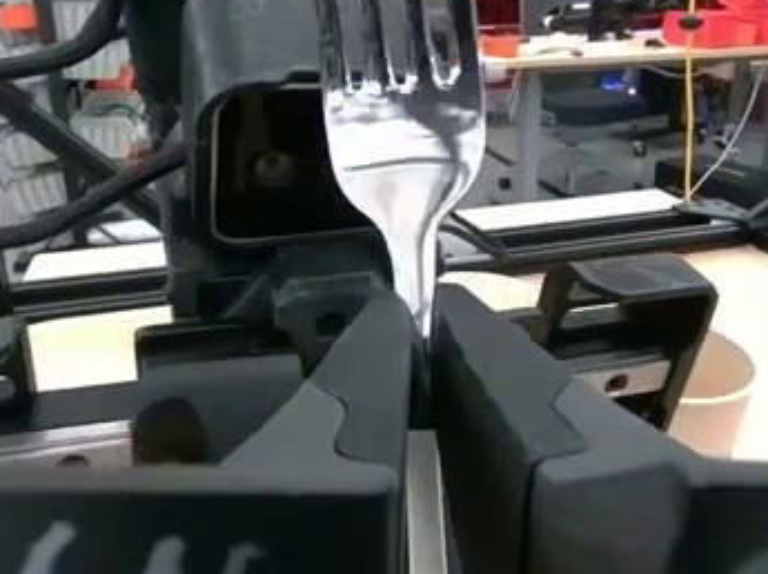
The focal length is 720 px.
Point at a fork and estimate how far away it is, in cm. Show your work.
Position in the image: (406, 123)
Opposite edges: (320, 71), (477, 52)
Size in pixels = sqrt((477 - 320)**2 + (71 - 52)**2) = 158 px
Real size ~ 2.4 cm
Depth = focal length * real size / size in pixels = 720 * 2.4 / 158 = 10.9 cm
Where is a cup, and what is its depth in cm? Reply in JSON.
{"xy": [713, 406], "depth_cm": 29.3}
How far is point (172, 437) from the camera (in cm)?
11.9
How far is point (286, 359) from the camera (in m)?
0.136
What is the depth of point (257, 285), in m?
0.150
